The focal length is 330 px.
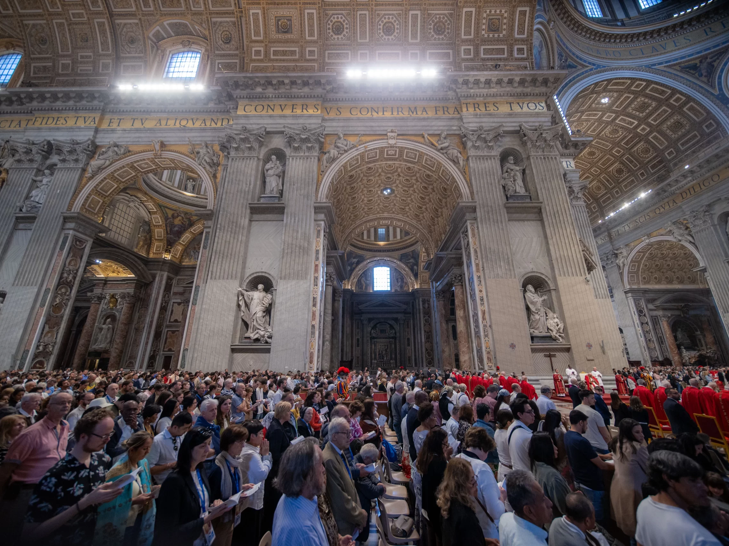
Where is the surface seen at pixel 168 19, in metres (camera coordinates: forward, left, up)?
(16.85, 9.90, 12.86)

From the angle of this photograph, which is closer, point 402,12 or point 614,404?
point 614,404

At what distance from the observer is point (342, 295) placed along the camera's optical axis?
82.4 feet

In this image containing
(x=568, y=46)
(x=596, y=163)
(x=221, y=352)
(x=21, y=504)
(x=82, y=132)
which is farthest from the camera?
(x=596, y=163)

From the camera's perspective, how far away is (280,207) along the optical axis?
13526 millimetres

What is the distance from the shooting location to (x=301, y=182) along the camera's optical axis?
13.8 m

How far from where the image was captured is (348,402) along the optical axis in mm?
5069

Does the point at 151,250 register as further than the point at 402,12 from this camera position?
Yes

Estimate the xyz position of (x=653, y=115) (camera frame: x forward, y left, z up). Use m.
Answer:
(20.94, -18.85, 10.23)

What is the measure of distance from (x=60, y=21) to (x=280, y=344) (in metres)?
19.6

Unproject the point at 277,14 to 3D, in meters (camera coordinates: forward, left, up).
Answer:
(15.69, 4.13, 12.28)

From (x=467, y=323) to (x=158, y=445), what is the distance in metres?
14.7

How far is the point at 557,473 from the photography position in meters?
2.43

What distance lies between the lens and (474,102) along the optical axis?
48.6ft

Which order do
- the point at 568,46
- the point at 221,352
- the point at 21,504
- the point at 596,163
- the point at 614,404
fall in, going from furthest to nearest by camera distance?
the point at 596,163, the point at 568,46, the point at 221,352, the point at 614,404, the point at 21,504

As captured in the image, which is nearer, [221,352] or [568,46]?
[221,352]

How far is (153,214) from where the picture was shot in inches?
820

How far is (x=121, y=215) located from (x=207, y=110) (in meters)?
8.91

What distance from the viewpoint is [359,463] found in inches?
117

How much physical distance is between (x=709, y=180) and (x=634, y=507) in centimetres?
2471

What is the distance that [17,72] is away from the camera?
1722 cm

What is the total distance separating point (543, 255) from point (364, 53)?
42.5ft

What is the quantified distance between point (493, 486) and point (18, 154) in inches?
834
